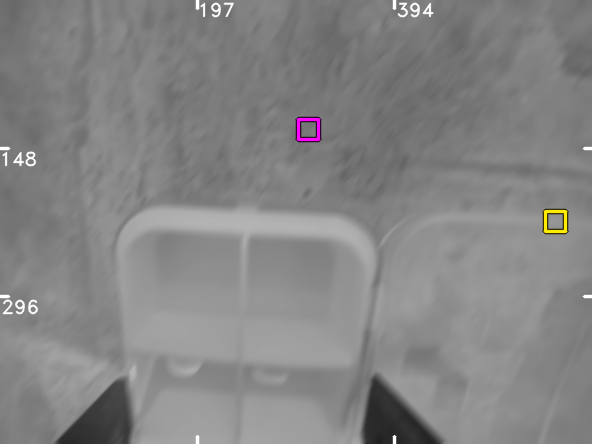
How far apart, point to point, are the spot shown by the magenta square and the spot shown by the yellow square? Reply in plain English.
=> The actual distance between the spot shown by the magenta square and the spot shown by the yellow square is close to 7.2 cm.
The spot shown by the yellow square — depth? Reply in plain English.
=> The spot shown by the yellow square lies at roughly 9.3 cm from the camera.
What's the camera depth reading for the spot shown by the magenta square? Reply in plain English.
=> The z-distance from the camera to the spot shown by the magenta square is 7.7 cm.
